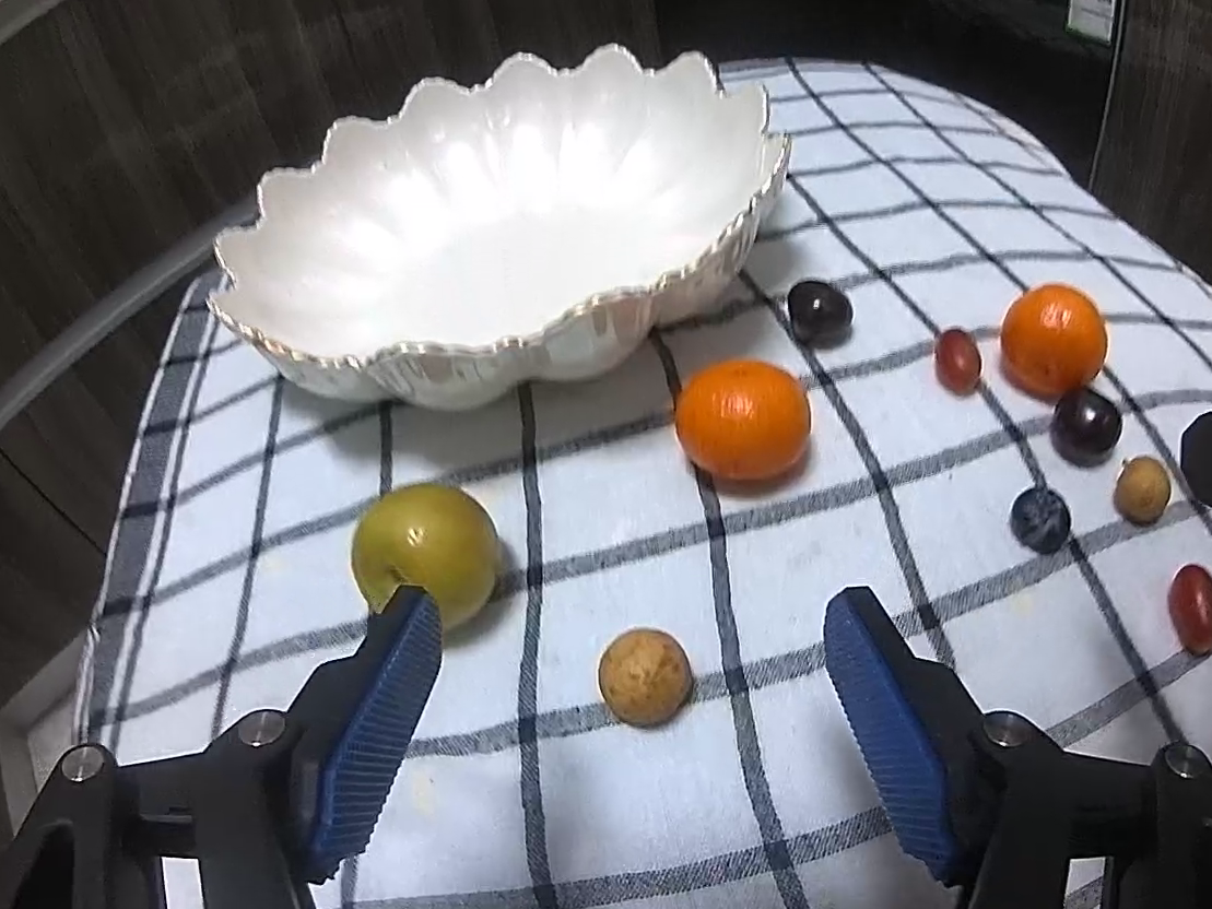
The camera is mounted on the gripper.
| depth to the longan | 6.8 inches |
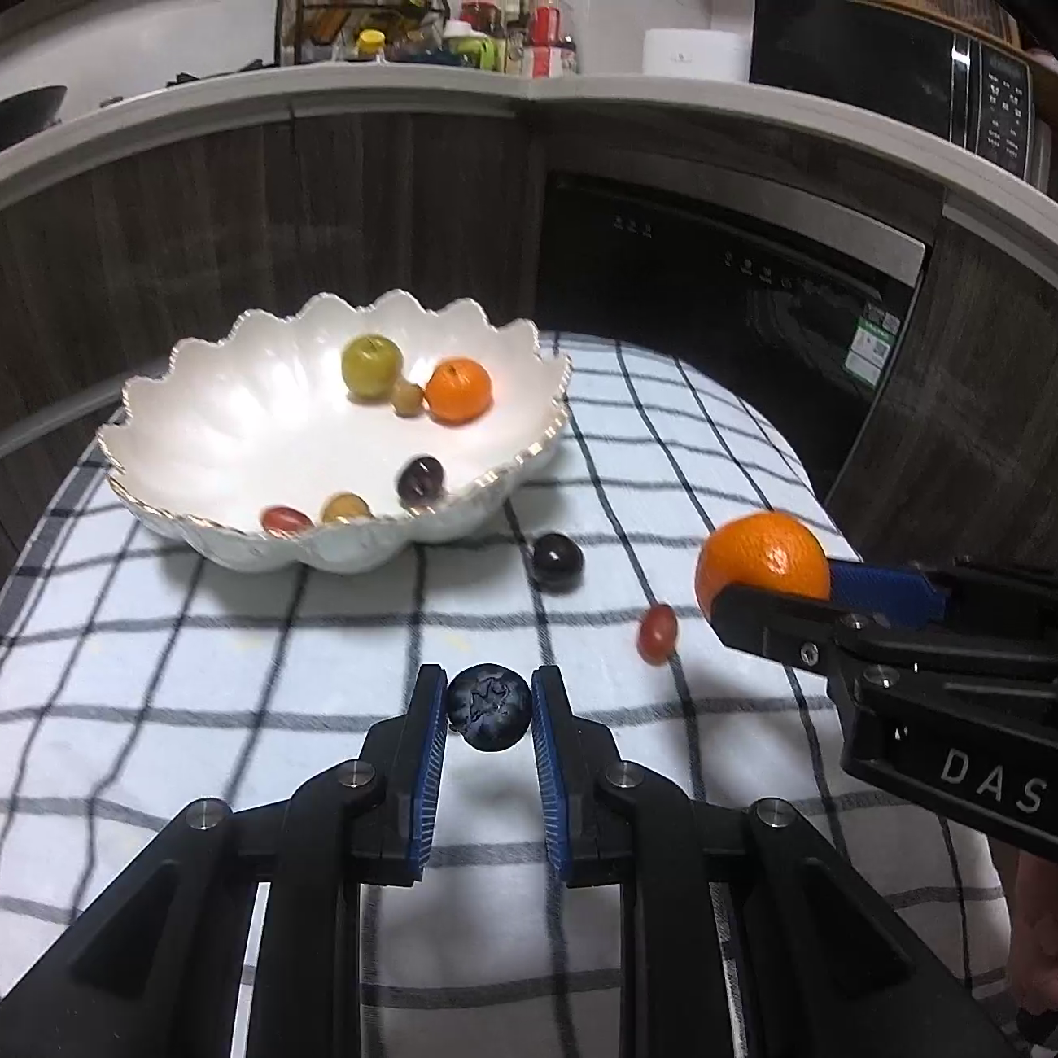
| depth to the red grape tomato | 8.4 inches |
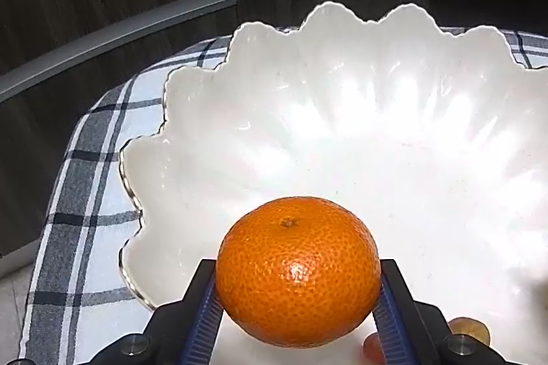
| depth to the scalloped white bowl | 11.0 inches |
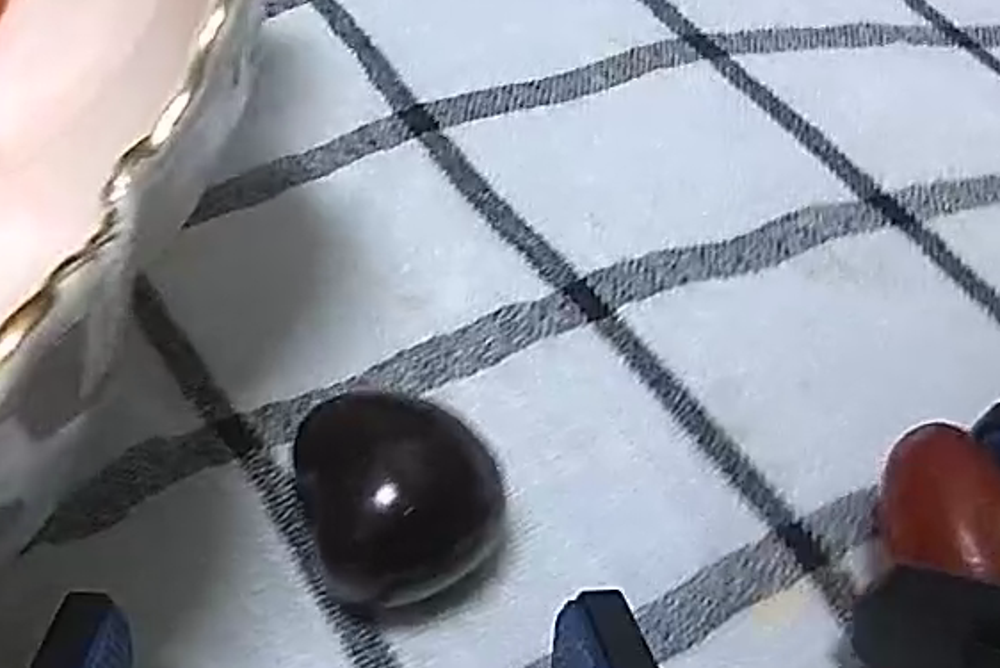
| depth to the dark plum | 5.1 inches |
